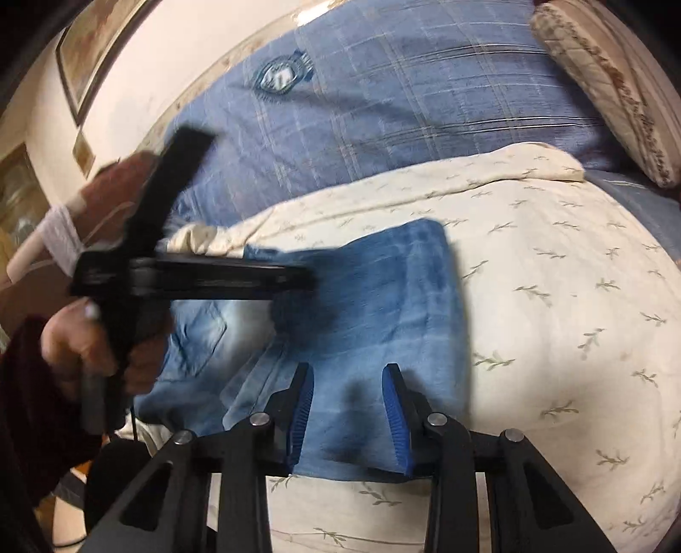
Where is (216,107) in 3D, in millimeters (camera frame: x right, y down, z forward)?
(-313, -464, 451)

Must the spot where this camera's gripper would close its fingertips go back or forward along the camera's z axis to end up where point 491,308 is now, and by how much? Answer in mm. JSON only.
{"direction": "forward", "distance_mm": 20}

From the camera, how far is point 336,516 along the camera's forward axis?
0.107m

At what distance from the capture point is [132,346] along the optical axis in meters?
0.103

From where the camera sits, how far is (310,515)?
0.373 feet

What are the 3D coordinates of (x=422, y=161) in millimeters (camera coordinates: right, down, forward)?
(128, -228, 377)

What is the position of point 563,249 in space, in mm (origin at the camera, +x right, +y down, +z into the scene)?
(170, -38, 148)

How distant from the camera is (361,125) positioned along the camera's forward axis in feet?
1.249

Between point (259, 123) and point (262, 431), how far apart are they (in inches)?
22.55

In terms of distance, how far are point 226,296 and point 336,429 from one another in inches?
3.62

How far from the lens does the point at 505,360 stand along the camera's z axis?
12.5 centimetres

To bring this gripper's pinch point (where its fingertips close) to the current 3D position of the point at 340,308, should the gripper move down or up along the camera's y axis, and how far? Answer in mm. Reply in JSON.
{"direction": "up", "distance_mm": 30}

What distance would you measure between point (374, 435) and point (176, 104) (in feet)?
4.007

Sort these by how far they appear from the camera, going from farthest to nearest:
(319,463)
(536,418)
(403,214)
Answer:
(403,214), (319,463), (536,418)

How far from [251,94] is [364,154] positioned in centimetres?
30.4

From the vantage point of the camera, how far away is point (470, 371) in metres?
0.132

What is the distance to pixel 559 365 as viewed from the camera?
4.21 inches

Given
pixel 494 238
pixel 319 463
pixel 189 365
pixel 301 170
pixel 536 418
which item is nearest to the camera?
pixel 536 418

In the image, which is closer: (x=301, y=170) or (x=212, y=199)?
(x=301, y=170)

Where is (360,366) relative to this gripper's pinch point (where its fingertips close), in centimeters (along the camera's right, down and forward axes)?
(0.8, 0.3, 2.2)

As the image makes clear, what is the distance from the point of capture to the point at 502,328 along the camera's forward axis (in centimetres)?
13.7

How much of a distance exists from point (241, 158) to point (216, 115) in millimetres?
153

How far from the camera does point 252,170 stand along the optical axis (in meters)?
0.498

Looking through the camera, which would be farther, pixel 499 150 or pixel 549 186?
pixel 499 150

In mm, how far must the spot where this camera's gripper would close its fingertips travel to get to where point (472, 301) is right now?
98

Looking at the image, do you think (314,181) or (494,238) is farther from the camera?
(314,181)

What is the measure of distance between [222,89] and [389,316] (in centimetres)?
65.8
